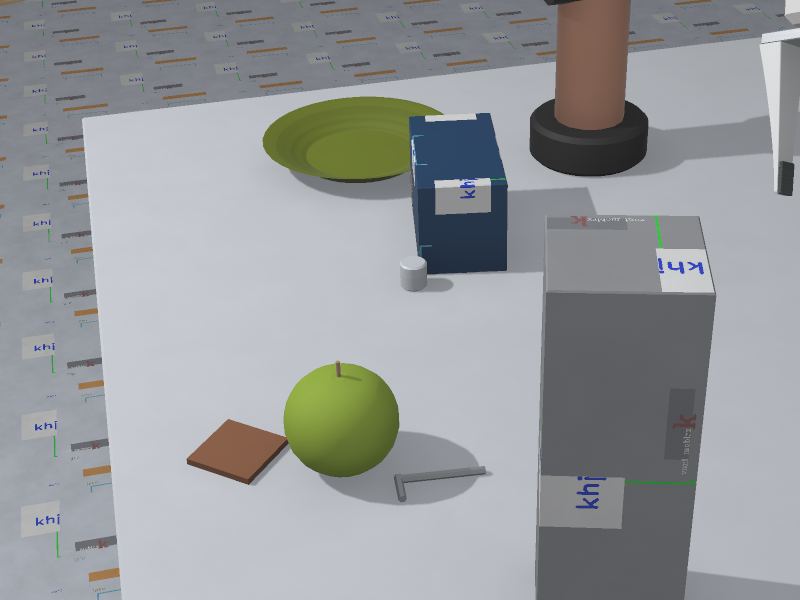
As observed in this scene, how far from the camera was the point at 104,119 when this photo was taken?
1.28m

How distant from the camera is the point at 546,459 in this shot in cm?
63.0

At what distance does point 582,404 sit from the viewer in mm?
612

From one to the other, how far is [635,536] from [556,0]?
0.56 metres

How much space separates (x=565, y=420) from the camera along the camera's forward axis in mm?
617

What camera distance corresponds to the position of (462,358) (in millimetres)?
929

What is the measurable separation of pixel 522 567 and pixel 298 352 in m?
0.26

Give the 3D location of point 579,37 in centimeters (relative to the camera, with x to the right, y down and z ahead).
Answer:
(14.5, -21.2, 111.1)

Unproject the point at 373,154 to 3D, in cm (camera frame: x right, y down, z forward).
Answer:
(-2.3, -12.6, 119.3)

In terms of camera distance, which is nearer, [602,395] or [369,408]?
[602,395]

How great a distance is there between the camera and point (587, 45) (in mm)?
1111

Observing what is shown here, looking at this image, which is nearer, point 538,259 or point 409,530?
point 409,530

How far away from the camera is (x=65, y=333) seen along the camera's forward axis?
8.430ft

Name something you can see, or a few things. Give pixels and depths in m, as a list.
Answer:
- cylinder (413, 273): 0.995 m
- hex key (433, 476): 0.818 m

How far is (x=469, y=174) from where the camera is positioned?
3.284ft

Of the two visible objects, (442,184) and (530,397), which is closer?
(530,397)

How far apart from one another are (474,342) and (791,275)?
24.9cm

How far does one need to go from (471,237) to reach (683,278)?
0.43 m
